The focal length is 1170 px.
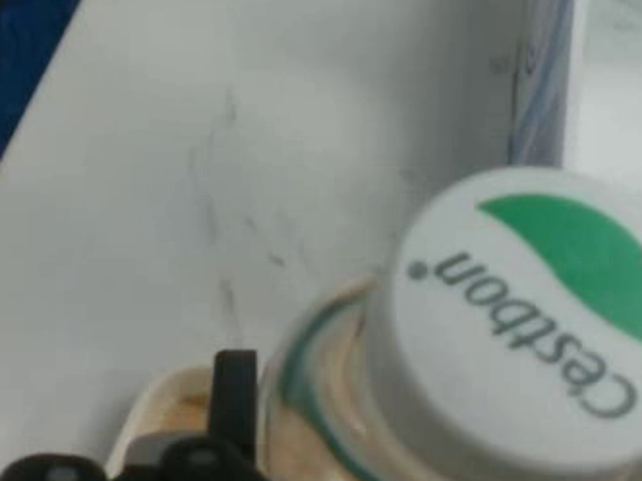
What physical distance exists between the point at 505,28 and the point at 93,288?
16.7cm

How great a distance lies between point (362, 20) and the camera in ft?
1.34

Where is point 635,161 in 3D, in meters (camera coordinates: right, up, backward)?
(0.100, 0.026, -0.389)

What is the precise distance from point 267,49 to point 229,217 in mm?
65

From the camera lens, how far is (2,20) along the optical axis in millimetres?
621

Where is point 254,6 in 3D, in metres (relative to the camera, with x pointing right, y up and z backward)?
(-0.023, 0.083, -0.410)

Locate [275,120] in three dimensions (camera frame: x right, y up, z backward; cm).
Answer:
(-1.5, 4.1, -39.4)

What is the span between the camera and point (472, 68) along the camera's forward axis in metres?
0.40

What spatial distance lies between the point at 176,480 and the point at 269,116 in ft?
0.91

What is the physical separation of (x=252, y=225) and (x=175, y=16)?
0.09 meters

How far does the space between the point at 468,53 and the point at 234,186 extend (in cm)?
9.4

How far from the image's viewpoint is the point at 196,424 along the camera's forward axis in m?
0.35

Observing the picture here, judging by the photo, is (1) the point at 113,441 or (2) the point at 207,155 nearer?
(1) the point at 113,441

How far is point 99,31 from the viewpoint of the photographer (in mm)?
406

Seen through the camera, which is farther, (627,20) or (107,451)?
(627,20)

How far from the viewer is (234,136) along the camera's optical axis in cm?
39.2

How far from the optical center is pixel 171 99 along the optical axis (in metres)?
0.40

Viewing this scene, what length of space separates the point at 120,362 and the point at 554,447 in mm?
254

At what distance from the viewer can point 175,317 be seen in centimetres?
36.8

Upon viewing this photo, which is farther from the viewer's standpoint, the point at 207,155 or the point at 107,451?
the point at 207,155

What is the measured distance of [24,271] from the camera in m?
0.37
